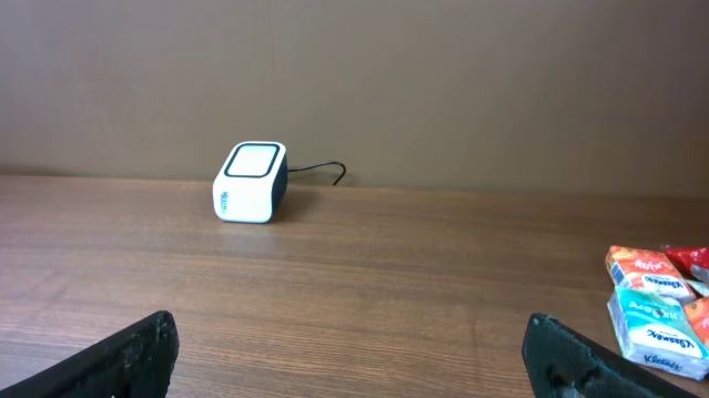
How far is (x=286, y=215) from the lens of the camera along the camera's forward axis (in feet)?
1.78

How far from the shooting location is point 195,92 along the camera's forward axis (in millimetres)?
611

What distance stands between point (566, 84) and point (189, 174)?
0.66 m

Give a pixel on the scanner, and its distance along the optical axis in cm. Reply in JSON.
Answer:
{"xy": [251, 182], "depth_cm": 50.8}

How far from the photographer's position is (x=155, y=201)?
0.60 metres

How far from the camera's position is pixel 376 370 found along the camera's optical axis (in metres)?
0.30

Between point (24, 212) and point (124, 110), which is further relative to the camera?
point (124, 110)

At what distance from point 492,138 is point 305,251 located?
13.87 inches

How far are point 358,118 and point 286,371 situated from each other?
413 mm

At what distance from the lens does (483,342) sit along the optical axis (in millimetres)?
324

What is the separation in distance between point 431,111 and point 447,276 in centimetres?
28.4

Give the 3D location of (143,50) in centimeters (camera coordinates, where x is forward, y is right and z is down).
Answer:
(59.0, -35.1, -24.8)

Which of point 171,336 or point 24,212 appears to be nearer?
point 171,336

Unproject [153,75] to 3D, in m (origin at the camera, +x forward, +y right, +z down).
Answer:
(0.607, -0.344, -0.211)

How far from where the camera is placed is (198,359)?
309 mm

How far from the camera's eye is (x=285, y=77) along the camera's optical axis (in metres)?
0.58

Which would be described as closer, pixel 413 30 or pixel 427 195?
pixel 413 30

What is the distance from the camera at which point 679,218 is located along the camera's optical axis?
0.52m
